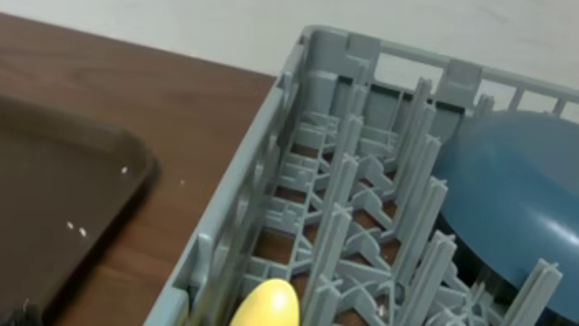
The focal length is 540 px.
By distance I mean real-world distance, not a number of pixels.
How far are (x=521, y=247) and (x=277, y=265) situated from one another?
0.465ft

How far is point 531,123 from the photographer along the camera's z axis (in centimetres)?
37.6

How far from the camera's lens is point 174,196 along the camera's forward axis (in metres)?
0.398

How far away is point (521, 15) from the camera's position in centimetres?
55.6

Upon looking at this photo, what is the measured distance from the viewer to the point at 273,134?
35.3cm

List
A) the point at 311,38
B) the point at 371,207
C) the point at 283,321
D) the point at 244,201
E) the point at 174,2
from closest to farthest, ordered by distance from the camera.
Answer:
the point at 283,321
the point at 244,201
the point at 371,207
the point at 311,38
the point at 174,2

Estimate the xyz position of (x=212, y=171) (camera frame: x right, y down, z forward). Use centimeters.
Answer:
(-6.1, 0.6, 43.4)

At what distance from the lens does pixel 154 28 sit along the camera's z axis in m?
0.604

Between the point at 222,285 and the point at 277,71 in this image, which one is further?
the point at 277,71

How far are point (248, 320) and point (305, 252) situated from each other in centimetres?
9.3

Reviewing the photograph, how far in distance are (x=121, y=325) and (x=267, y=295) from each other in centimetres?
8.5

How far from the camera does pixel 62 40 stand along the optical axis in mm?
582

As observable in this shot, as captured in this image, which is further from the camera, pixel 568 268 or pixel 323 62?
pixel 323 62

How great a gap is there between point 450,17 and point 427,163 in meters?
0.274

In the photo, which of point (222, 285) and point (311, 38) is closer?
point (222, 285)

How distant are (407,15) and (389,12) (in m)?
0.020

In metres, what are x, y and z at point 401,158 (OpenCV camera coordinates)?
(0.098, -0.005, 0.471)

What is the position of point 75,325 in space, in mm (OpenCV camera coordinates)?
(-114, 86, 289)

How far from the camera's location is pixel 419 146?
1.319ft

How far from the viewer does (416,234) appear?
32.4 cm

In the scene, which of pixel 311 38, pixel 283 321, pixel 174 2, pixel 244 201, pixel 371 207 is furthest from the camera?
pixel 174 2

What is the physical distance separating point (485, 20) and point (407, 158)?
9.29 inches

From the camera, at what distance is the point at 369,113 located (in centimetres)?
51.7
